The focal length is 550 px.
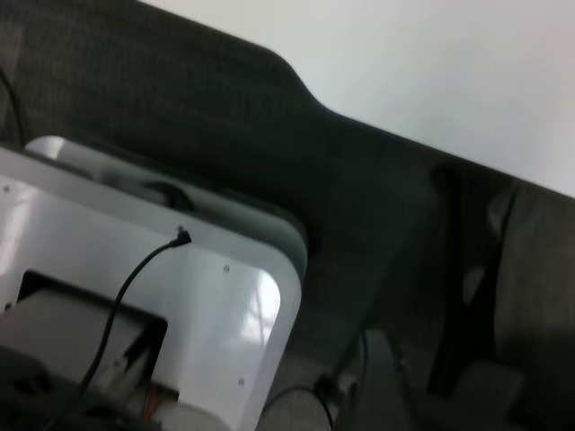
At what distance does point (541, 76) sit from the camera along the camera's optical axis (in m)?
0.38

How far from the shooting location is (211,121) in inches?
42.78

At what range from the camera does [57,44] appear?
1090mm

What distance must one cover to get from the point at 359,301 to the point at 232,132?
429 mm

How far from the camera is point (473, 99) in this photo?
390 millimetres

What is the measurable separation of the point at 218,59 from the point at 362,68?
2.399 ft

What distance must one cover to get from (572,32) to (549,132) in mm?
68

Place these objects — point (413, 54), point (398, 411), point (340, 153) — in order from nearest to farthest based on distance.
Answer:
1. point (398, 411)
2. point (413, 54)
3. point (340, 153)

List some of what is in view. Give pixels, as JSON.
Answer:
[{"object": "white housing", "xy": [162, 296]}]

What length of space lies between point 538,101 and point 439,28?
0.09 meters

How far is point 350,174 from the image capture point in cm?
107.0

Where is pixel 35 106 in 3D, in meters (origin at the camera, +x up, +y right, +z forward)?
(0.232, -0.501, 1.120)

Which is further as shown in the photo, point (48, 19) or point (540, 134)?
point (48, 19)

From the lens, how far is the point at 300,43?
391mm

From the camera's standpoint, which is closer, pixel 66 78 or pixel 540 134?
pixel 540 134

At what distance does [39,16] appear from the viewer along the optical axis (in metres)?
1.08

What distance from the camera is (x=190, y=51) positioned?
107.1cm

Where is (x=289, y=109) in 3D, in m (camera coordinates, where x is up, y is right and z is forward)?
(0.216, 0.014, 1.067)
